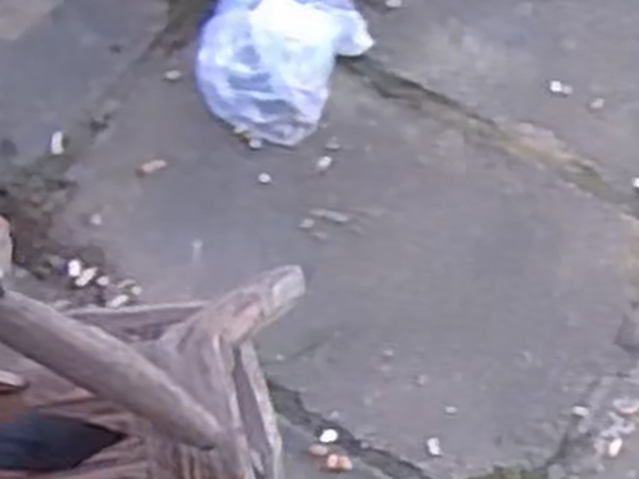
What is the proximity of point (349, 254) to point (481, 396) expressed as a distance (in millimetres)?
286

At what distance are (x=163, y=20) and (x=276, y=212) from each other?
394 mm

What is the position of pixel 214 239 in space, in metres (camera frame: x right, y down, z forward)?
(-0.146, 0.002, 1.683)

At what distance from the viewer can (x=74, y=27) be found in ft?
6.257

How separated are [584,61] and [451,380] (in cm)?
61.9

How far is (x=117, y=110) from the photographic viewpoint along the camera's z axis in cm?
181.8

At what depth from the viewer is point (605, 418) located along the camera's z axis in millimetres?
1528

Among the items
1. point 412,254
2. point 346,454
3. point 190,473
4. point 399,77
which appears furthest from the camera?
point 399,77

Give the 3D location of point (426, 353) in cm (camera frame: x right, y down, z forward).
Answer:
(14.8, 15.9, 159.8)

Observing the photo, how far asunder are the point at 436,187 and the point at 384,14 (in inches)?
14.18

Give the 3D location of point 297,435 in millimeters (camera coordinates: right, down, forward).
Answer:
(-29, 259, 1531)

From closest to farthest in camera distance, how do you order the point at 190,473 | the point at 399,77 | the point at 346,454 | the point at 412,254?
the point at 190,473
the point at 346,454
the point at 412,254
the point at 399,77

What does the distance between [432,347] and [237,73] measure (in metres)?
0.529

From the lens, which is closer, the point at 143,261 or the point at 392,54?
the point at 143,261

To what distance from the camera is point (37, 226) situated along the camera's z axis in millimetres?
1704

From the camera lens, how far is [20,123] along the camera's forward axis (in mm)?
1819

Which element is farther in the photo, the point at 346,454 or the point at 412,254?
the point at 412,254

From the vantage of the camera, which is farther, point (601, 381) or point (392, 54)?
point (392, 54)

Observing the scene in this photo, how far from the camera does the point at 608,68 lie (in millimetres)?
1859

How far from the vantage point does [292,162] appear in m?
1.754

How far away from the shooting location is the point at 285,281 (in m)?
1.192

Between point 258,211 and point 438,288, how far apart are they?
11.20 inches

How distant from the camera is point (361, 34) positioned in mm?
1852
